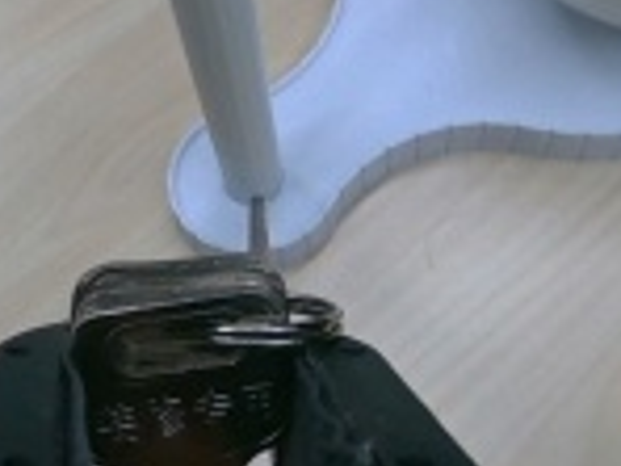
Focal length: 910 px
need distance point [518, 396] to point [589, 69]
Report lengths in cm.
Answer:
around 10.9 cm
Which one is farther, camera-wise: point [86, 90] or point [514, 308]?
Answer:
point [86, 90]
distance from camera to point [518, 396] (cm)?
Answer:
around 29.4 cm
